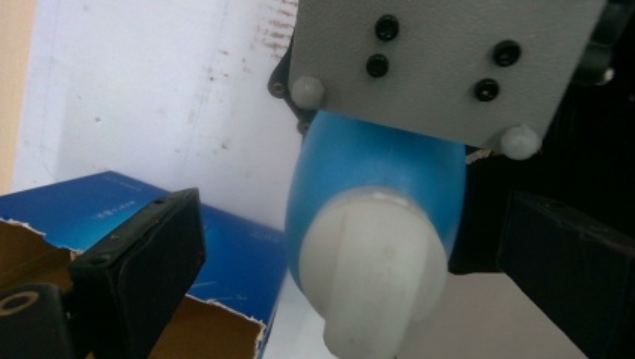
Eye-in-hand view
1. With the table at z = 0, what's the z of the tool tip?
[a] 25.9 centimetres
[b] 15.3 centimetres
[a]
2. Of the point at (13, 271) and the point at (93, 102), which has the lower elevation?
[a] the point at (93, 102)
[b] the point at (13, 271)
[a]
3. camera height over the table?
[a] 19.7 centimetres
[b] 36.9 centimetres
[b]
